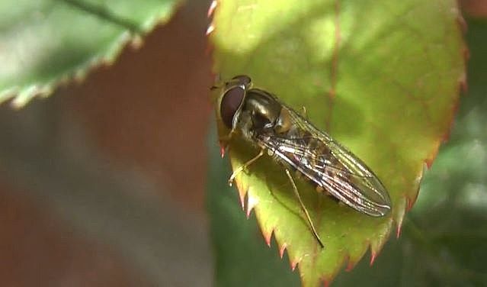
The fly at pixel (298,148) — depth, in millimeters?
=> 68 millimeters
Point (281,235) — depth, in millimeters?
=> 58 millimeters
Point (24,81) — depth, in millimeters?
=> 66 millimeters
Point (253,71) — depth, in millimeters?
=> 59 millimeters
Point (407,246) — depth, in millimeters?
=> 68 millimeters
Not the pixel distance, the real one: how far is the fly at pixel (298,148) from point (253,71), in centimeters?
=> 1.0 centimeters
